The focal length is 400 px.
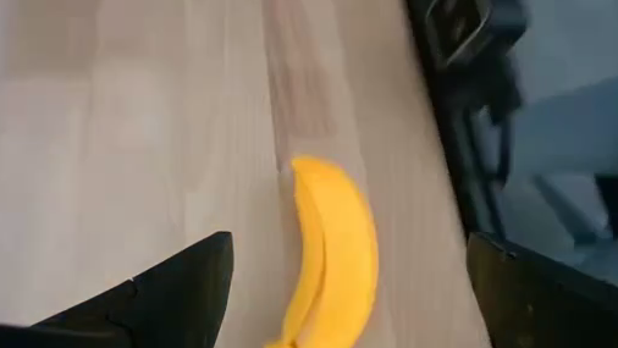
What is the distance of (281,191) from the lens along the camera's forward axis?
0.663ft

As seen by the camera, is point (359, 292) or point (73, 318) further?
point (359, 292)

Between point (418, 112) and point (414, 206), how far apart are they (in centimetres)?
5.9

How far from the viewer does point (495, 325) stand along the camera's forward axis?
83mm

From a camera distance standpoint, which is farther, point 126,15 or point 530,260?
point 126,15

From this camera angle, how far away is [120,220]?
18.3 centimetres

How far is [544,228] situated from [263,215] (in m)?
0.148

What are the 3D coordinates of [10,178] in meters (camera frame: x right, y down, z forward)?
(-0.139, 0.002, 0.181)

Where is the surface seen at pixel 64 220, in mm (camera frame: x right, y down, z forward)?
(-112, 21, 178)

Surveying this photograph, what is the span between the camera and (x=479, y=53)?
0.699 ft

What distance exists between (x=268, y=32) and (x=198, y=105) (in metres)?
0.065

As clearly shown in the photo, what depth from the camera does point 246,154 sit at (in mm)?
206

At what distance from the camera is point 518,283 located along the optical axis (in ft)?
0.254

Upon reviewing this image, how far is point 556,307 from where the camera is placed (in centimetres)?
6.8

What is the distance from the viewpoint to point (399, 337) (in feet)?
0.600

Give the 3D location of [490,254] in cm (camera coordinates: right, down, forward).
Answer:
(4.2, 1.9, 9.1)

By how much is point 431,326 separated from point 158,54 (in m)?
0.202

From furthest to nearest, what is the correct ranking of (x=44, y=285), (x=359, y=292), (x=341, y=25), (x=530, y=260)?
(x=341, y=25)
(x=44, y=285)
(x=359, y=292)
(x=530, y=260)

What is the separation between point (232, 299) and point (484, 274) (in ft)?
0.398

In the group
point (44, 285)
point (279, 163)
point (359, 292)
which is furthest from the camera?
point (279, 163)

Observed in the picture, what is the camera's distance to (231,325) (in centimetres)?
17.4

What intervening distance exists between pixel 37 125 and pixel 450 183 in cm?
21.7

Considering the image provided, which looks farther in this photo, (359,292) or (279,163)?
(279,163)
